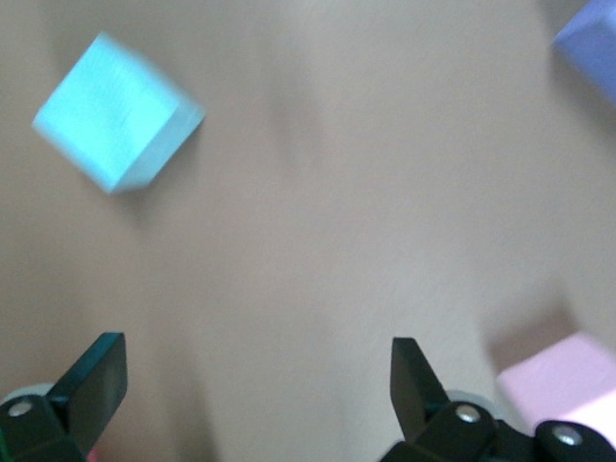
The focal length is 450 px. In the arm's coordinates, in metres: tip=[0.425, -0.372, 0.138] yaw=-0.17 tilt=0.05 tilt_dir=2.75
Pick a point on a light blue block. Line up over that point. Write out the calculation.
Light blue block: pixel (115, 116)
Going straight down, the gripper lands at: (283, 263)
Error right in the image ≈ -0.086 m
Error up in the image ≈ 0.098 m
Image right, in the arm's axes = (cos(yaw), sin(yaw)) = (cos(-0.17), sin(-0.17)) = (0.986, -0.169)
Image up, in the arm's axes = (-sin(yaw), cos(yaw)) = (0.169, 0.986)
Move = error right * image right + error up * image up = -0.086 * (0.986, -0.169) + 0.098 * (0.169, 0.986) = (-0.068, 0.111) m
Target = tip + move = (0.425, -0.372) + (-0.068, 0.111) = (0.357, -0.261) m
Length of the move = sqrt((-0.068)^2 + 0.111^2) = 0.130 m
Lined up to begin with (within 0.02 m)? 0.130 >= 0.02, so no
